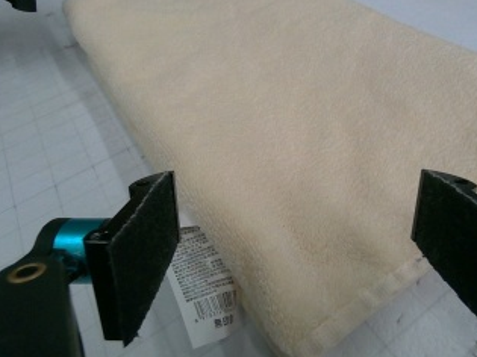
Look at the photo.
> width check, the small printed label vs 5 cm: is it wider
Reply YES or NO.
NO.
> Which one is deeper in the image, the small printed label or the towel?
The towel.
> Longest side of the small printed label — how long (cm)?
~5 cm.
